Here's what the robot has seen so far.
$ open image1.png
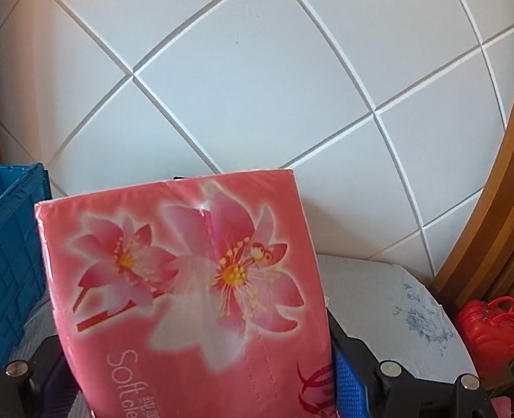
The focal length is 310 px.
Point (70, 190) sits 32.1 inches from the camera.
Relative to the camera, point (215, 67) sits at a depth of 26.0 inches.
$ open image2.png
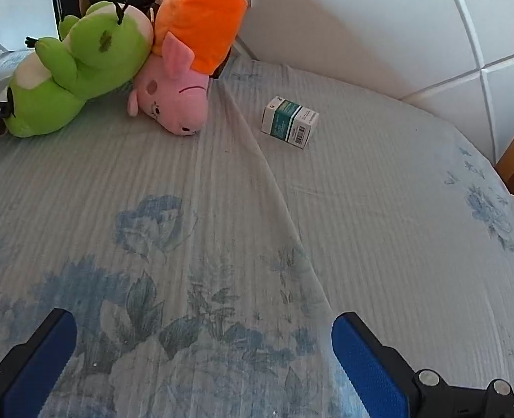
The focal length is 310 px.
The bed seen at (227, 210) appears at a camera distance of 11.3 inches.
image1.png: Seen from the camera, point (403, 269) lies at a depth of 37.2 inches.
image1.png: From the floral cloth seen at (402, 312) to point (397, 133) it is 19.1 inches.
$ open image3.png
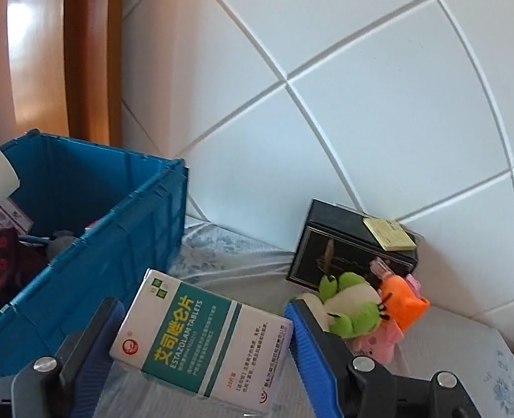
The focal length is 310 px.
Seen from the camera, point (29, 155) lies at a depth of 21.8 inches.
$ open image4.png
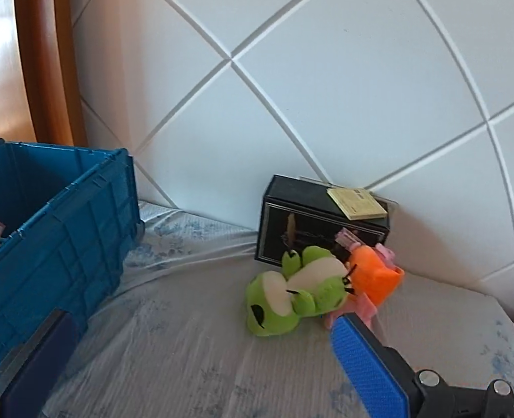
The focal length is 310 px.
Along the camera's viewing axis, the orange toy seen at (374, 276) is 20.9 inches out.
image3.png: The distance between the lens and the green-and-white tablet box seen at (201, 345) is 3.7 inches.
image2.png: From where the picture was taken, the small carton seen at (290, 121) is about 13.7 inches away.
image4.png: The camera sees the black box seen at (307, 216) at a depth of 25.1 inches.
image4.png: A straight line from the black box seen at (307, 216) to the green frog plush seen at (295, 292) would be 7.3 inches long.
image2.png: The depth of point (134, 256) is 9.4 inches.
